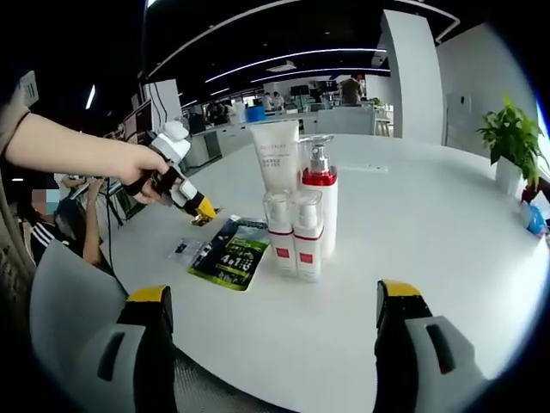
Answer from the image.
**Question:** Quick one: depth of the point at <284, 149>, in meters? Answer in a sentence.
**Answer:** The camera is separated from the point at <284, 149> by 0.197 meters.

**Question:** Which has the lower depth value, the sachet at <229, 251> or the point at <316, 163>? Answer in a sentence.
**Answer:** Of the two, the sachet at <229, 251> and the point at <316, 163>, the one nearest the camera is the point at <316, 163>.

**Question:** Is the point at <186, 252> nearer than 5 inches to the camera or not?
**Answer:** no

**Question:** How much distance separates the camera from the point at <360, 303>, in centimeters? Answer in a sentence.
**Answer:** The z-distance from the camera to the point at <360, 303> is 17.5 centimeters.

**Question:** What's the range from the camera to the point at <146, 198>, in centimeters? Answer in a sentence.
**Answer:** The range from the camera to the point at <146, 198> is 26.9 centimeters.

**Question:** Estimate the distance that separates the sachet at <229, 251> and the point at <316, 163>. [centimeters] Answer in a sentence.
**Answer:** The distance from the sachet at <229, 251> to the point at <316, 163> is 19.4 centimeters.

